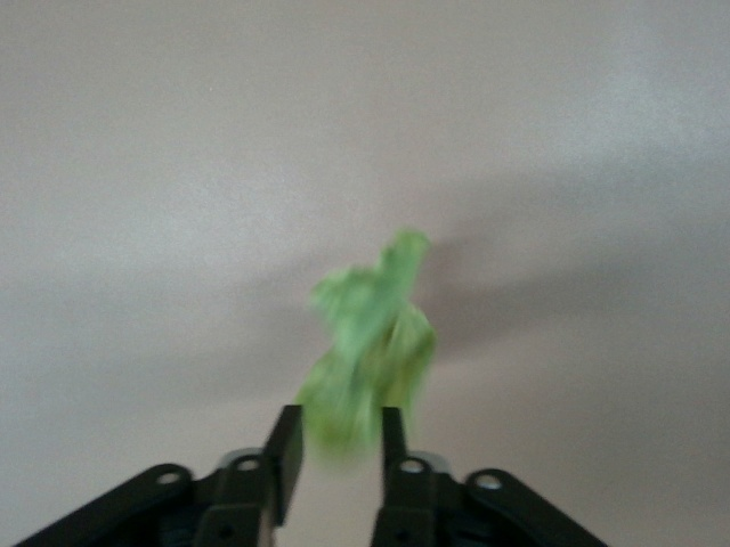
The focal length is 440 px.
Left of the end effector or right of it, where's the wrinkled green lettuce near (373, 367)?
Right.
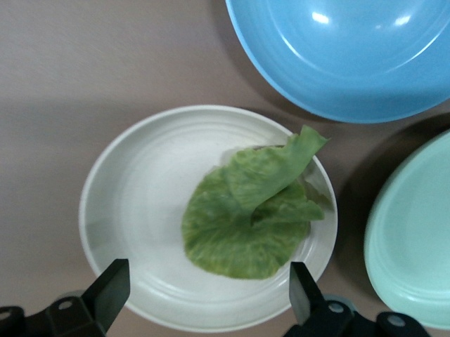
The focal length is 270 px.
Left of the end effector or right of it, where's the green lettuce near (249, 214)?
Right.
